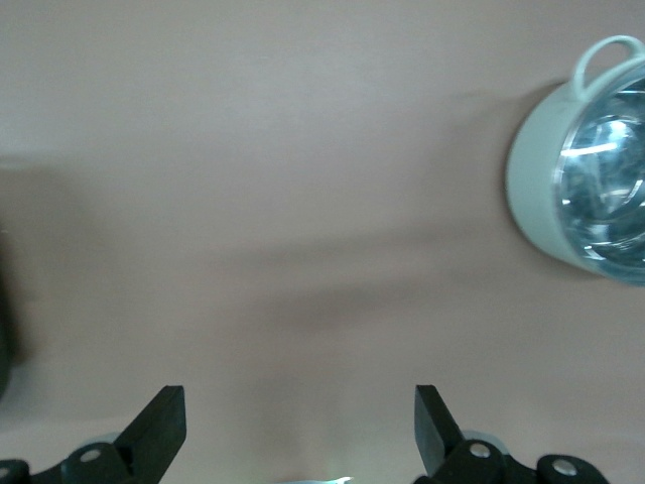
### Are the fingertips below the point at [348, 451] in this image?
no

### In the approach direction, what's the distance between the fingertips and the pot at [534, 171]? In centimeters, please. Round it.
29 cm

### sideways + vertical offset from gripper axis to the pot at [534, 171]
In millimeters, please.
246 mm right, 122 mm up

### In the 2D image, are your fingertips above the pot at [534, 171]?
no

